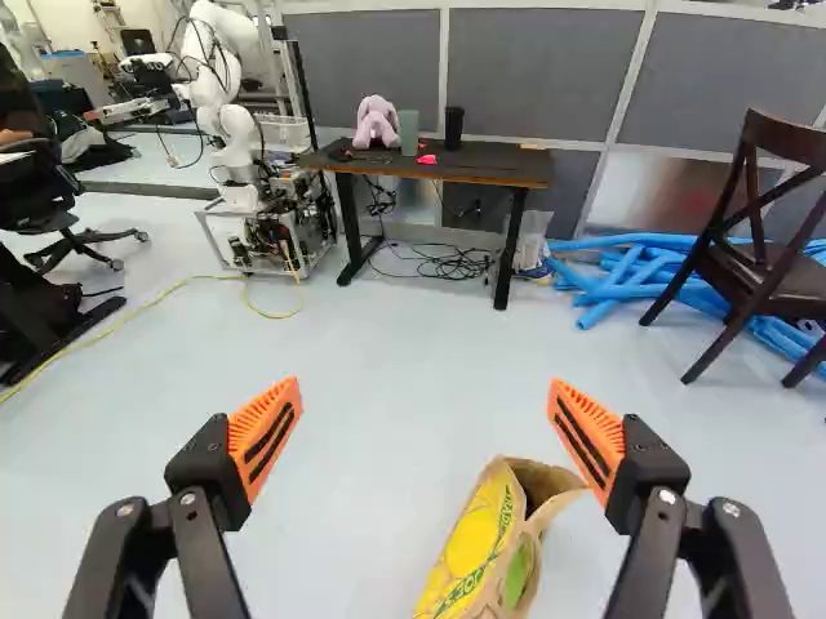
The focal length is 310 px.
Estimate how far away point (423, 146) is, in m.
1.519
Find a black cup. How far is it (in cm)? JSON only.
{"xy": [453, 127], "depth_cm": 141.1}
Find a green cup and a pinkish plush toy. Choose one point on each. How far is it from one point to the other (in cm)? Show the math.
Green cup: at (407, 134), depth ≈ 134.0 cm
Pinkish plush toy: at (378, 124), depth ≈ 147.2 cm
Difference in the image plane ≈ 19.1 cm
Depth difference = 147.2 - 134.0 = 13.2 cm
Straight-line distance = √(difference in the image plane² + depth difference²) = √(19.1² + 13.2²) = 23.2 cm
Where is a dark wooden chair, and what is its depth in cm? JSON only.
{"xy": [763, 246], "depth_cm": 94.5}
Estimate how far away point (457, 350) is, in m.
1.360
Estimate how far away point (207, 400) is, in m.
1.153
